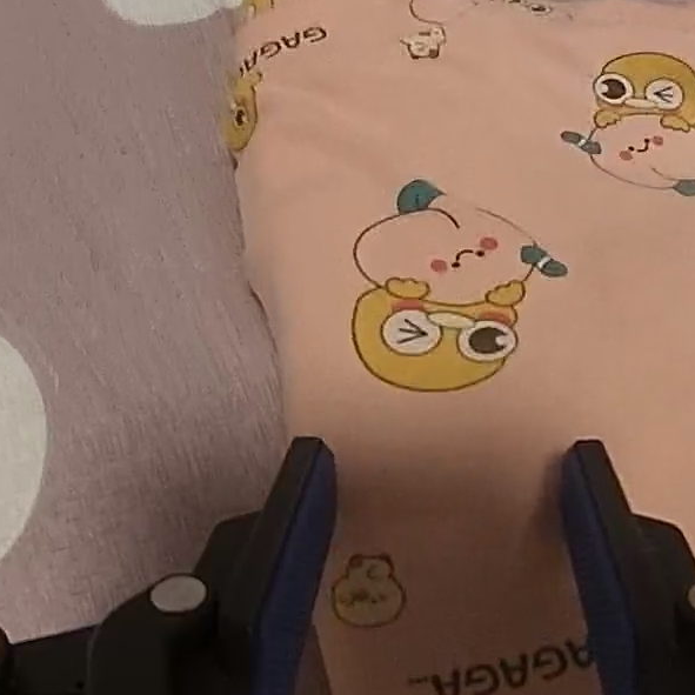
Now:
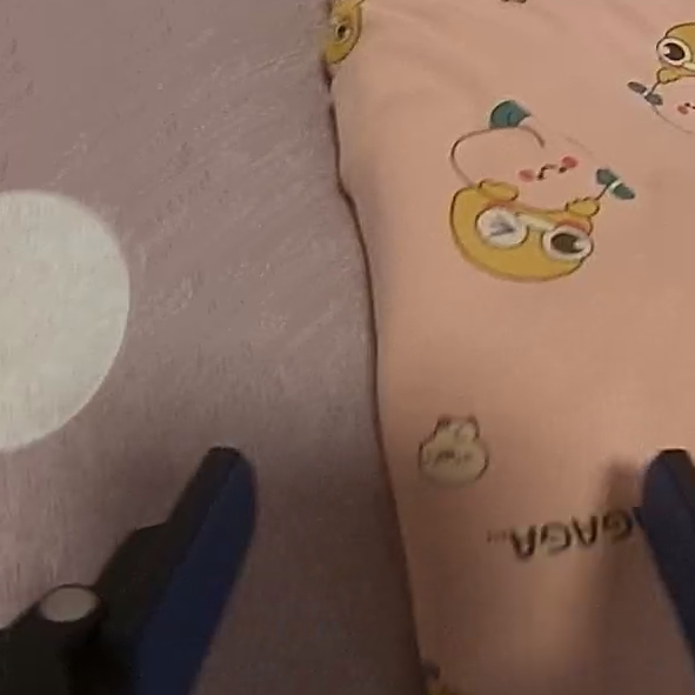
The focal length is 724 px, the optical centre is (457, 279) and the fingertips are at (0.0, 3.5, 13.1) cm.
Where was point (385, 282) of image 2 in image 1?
[289, 402]
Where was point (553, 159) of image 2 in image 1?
[469, 242]
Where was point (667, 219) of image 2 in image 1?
[608, 292]
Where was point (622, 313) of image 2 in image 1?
[553, 415]
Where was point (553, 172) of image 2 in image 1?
[470, 257]
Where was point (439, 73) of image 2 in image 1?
[340, 155]
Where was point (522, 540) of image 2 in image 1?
[446, 684]
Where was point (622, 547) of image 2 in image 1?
[556, 684]
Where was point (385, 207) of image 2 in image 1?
[284, 318]
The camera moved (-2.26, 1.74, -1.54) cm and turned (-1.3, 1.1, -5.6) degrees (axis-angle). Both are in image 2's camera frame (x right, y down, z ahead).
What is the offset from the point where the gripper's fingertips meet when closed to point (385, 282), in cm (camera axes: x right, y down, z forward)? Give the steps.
Match in image 1: (289, 402)
Lens distortion: small
With the camera's turn undone = (289, 402) rotated by (1.3, -1.1, 5.6) degrees = (264, 368)
Disparity in x = 264 - 385 = -121 px
Pixels from centre = 264 - 457 = -193 px
Depth = (focal length * move right - pixels from centre * move ahead) / disparity = (724 * (-2.26) - (-193) * (-1.54)) / (-121) = (-1636.24 - 297.22) / (-121) = -1933.46 / (-121) = 16.0 cm
Right of the camera = (x - centre x) * depth / focal length = (385 - 457) * 16.0 / 724 = -1.6 cm
Down from the camera = (y - centre y) * depth / focal length = (282 - 279) * 16.0 / 724 = 0.1 cm
From the fingertips = (right, down, depth) - fingertips = (-1.6, 0.1, 16.0) - (0.0, 3.5, 13.1) = (-1.6, -3.4, 2.9) cm
Between the fingers? no
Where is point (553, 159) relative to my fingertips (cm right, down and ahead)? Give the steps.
Match in image 1: (469, 242)
Lens distortion: small
With the camera's turn undone = (469, 242) rotated by (1.3, -1.1, 5.6) degrees = (459, 226)
Disparity in x = 459 - 553 = -94 px
Pixels from centre = 459 - 457 = 2 px
Depth = (focal length * move right - pixels from centre * move ahead) / disparity = (724 * (-2.26) - 2 * (-1.54)) / (-94) = (-1636.24 - (-3.08)) / (-94) = -1633.16 / (-94) = 17.4 cm
Right of the camera = (x - centre x) * depth / focal length = (553 - 457) * 17.4 / 724 = 2.3 cm
Down from the camera = (y - centre y) * depth / focal length = (159 - 279) * 17.4 / 724 = -2.9 cm
From the fingertips = (right, down, depth) - fingertips = (2.3, -2.9, 17.4) - (0.0, 3.5, 13.1) = (2.3, -6.4, 4.3) cm
Between the fingers? no
